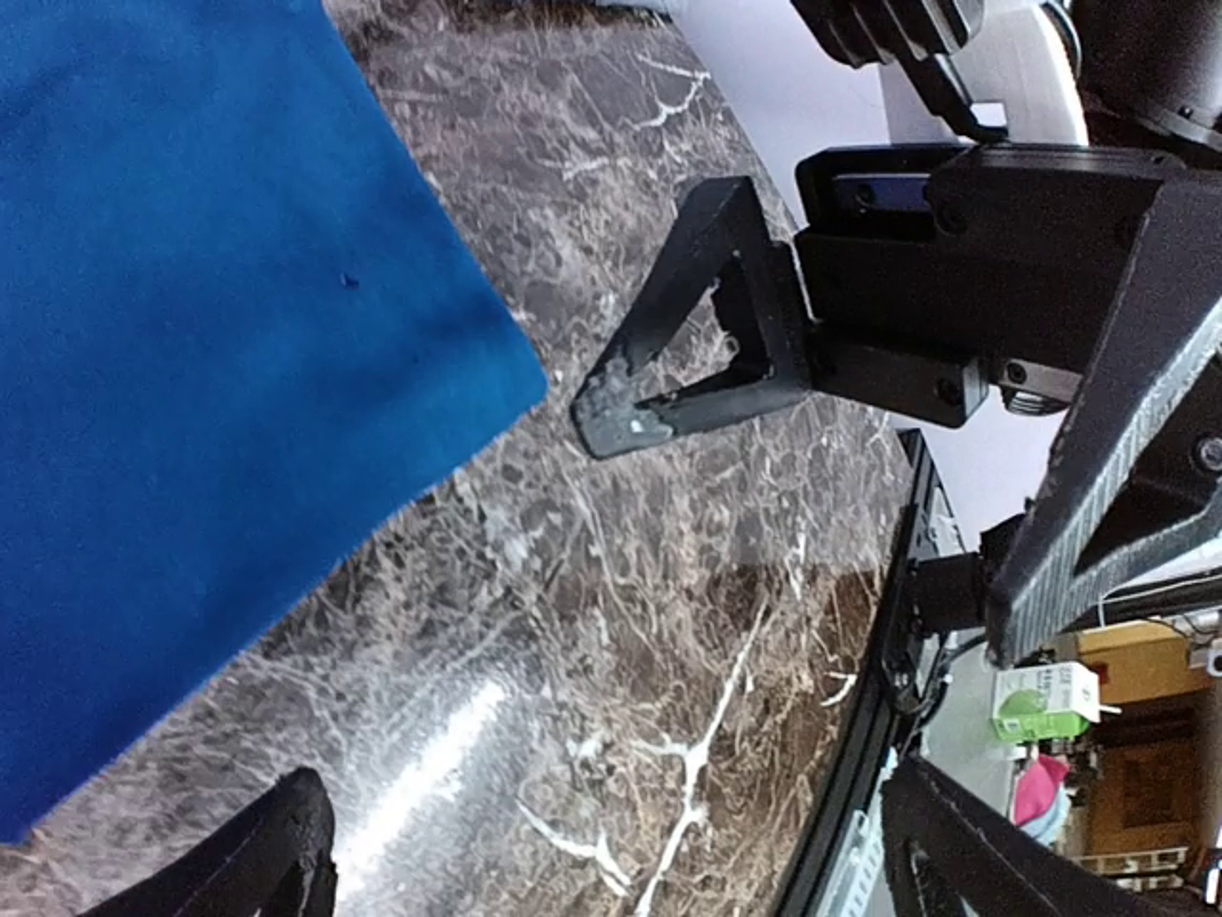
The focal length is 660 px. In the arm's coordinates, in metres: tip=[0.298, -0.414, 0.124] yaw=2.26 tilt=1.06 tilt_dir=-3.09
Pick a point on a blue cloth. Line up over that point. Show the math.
Blue cloth: pixel (260, 344)
Going straight down, the gripper lands at: (328, 747)
Error right in the image ≈ -0.039 m
Error up in the image ≈ 0.105 m
Image right, in the arm's axes = (cos(yaw), sin(yaw)) = (cos(2.26), sin(2.26)) = (-0.636, 0.772)
Image up, in the arm's axes = (-sin(yaw), cos(yaw)) = (-0.772, -0.636)
Move = error right * image right + error up * image up = -0.039 * (-0.636, 0.772) + 0.105 * (-0.772, -0.636) = (-0.056, -0.097) m
Target = tip + move = (0.298, -0.414) + (-0.056, -0.097) = (0.242, -0.511) m
Distance to move = sqrt((-0.056)^2 + (-0.097)^2) = 0.112 m
Already lined up (within 0.02 m)? 0.112 >= 0.02, so no
